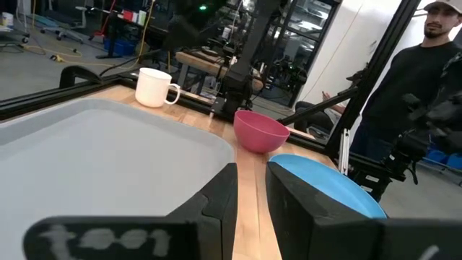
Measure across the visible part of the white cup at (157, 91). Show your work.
True span ≈ 11.4 cm
Edge pixels: (155, 107), (162, 71)
Apparent span = √((162 − 155)² + (107 − 71)²) = 37 px
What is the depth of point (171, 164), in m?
0.45
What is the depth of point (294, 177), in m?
0.09
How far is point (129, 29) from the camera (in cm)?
372.5
